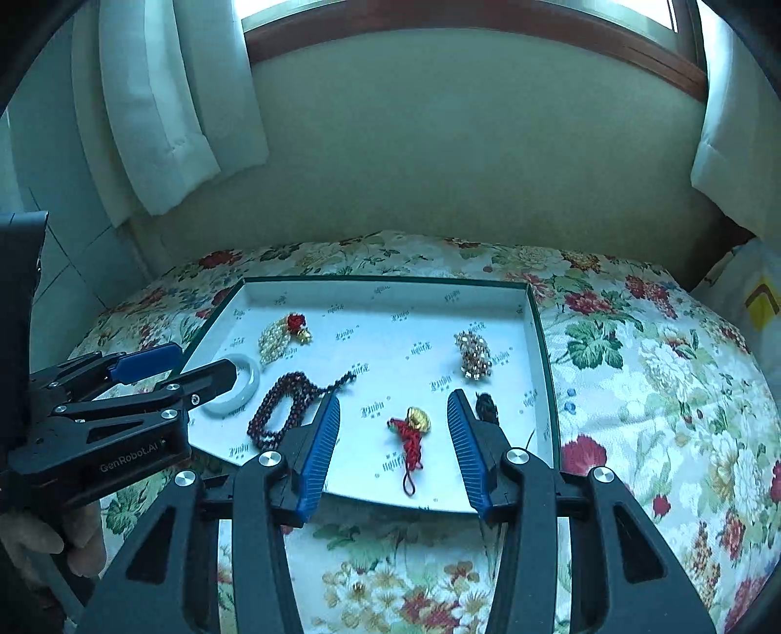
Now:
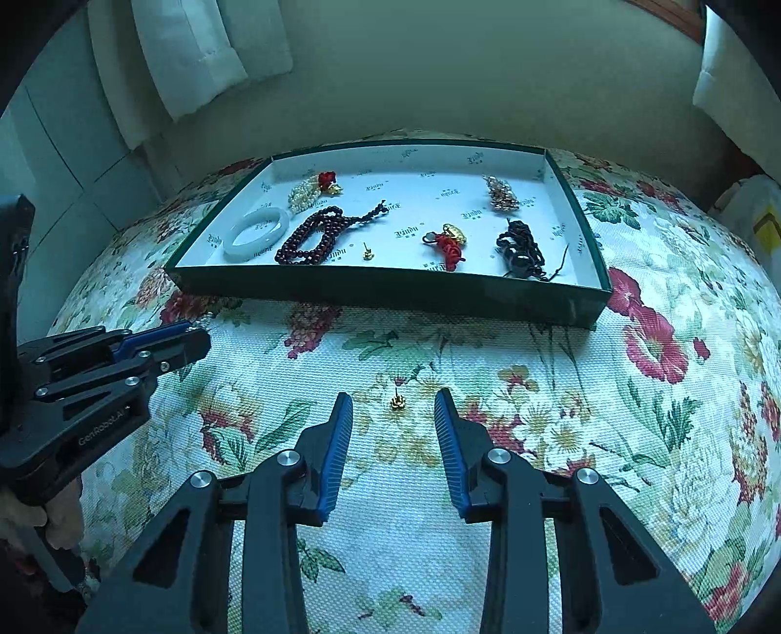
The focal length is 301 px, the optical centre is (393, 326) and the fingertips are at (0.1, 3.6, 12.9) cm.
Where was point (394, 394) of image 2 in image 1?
[356, 580]
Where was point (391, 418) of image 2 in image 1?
[354, 598]
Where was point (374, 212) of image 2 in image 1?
[341, 381]
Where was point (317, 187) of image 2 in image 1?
[287, 331]
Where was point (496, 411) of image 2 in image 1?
[439, 598]
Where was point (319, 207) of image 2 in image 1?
[289, 362]
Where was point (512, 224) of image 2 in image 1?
[480, 400]
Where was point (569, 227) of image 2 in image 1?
[541, 402]
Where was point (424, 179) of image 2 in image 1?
[396, 324]
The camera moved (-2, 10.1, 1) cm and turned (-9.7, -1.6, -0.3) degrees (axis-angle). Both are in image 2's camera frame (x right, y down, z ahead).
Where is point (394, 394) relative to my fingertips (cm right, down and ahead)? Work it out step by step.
In image 1: (356, 580)
Lens distortion: too large to triangulate
Depth by eye ≈ 15.3 cm
Right of the camera = (x − centre x) × depth / focal length = (394 − 393) × 15.3 / 301 = 0.1 cm
Down from the camera = (y − centre y) × depth / focal length = (394 − 326) × 15.3 / 301 = 3.5 cm
From the fingertips = (right, down, depth) − fingertips = (0.1, 3.5, 15.3) − (0.1, 3.6, 12.9) = (0.0, -0.1, 2.4) cm
Between the fingers? no
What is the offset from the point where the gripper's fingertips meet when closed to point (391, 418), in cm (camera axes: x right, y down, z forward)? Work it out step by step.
In image 1: (354, 598)
Lens distortion: too large to triangulate
Depth by eye ≈ 14.5 cm
Right of the camera ≈ -0.1 cm
Down from the camera ≈ 4.6 cm
From the fingertips = (right, down, depth) − fingertips = (-0.1, 4.6, 14.5) − (0.1, 3.6, 12.9) = (-0.2, 1.0, 1.6) cm
Between the fingers? maybe
